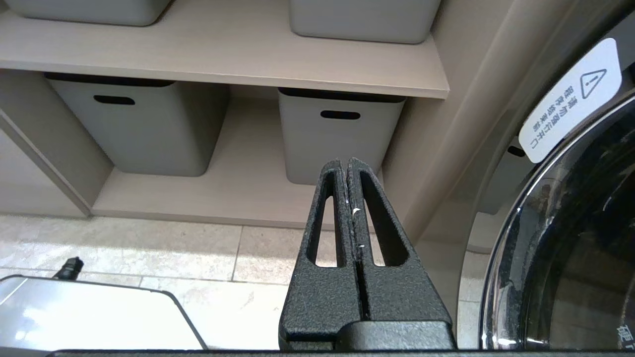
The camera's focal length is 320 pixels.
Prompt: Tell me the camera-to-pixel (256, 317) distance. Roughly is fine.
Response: 70 cm.

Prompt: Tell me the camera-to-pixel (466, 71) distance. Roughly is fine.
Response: 46 cm.

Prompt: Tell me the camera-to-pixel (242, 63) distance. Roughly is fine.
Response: 51 cm.

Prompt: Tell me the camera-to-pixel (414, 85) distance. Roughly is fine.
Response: 52 cm.

